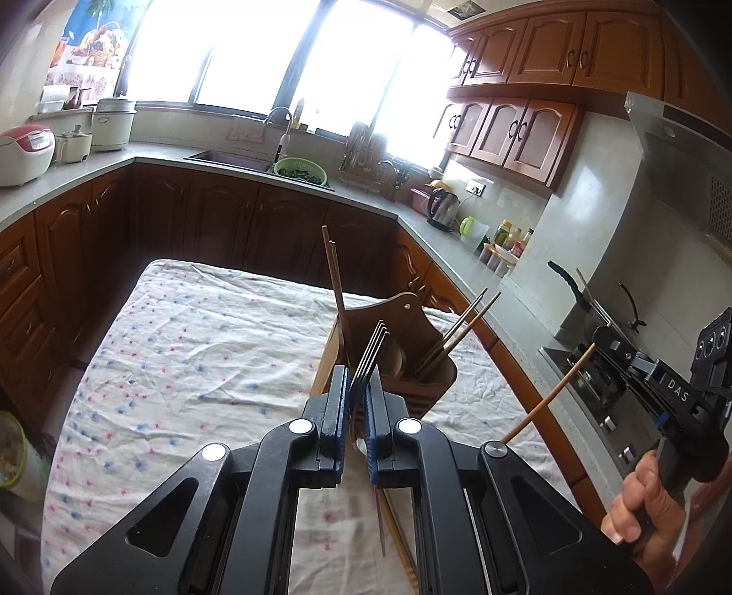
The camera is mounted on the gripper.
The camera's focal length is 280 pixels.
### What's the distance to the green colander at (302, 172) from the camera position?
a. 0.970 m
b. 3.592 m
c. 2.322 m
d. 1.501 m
d.

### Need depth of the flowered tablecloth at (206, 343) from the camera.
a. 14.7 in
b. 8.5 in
a.

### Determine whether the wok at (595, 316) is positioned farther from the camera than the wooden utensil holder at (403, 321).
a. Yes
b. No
a.

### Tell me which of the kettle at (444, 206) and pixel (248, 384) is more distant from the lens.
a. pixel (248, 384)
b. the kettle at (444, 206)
b.

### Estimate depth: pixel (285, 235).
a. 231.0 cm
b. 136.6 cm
b.

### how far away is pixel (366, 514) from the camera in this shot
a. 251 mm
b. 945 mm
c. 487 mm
a.

